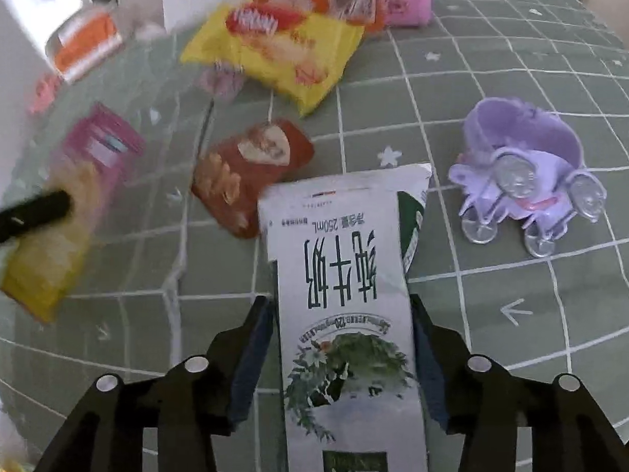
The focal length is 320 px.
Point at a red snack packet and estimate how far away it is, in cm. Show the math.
Location: (234, 172)
Endpoints: (214, 216), (283, 119)
Size in pixels = √((283 − 214)² + (216 − 119)²) = 119 px
Actual size ≈ 6.7 cm
Depth = focal length × actual size ÷ size in pixels = 320 × 6.7 ÷ 119 = 18.0 cm
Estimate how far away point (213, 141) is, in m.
0.215
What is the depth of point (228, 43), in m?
0.190
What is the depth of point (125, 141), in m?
0.151
